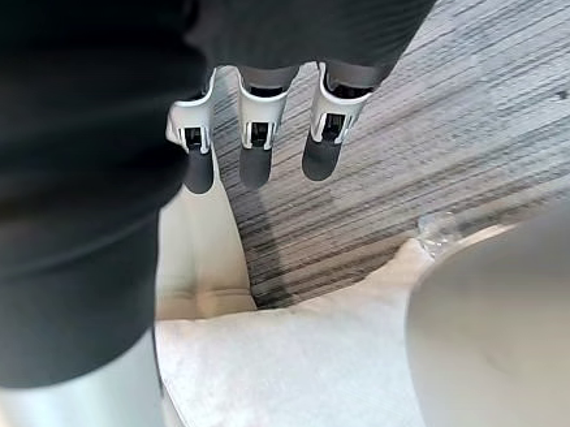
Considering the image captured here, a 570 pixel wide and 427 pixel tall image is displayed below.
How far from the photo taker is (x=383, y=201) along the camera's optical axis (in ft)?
1.925

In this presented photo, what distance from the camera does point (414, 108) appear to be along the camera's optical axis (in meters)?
0.579

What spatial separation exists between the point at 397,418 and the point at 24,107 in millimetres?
381

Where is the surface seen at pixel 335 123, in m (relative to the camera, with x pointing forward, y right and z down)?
(0.153, 0.018, -0.034)

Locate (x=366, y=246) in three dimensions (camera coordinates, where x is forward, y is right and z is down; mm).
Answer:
(591, 115, 49)

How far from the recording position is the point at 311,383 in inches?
13.51

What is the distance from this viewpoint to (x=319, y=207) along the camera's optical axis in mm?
617

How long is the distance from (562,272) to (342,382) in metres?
0.257

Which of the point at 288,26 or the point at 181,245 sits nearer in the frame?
the point at 288,26

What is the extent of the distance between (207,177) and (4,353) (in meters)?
0.128

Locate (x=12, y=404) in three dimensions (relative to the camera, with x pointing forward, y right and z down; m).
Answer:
(0.058, -0.044, 0.031)

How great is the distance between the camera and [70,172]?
0.050 meters

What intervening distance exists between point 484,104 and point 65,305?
593mm

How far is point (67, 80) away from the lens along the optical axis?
0.044 meters

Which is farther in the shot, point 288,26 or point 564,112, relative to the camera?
point 564,112

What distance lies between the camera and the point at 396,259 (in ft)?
1.736

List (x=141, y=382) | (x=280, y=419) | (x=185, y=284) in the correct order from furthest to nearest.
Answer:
(x=185, y=284)
(x=280, y=419)
(x=141, y=382)

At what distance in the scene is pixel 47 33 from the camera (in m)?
0.041

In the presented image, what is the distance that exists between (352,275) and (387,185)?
0.454 ft

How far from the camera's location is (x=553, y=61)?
530mm

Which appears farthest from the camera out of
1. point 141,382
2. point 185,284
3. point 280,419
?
point 185,284

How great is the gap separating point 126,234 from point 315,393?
0.323 metres
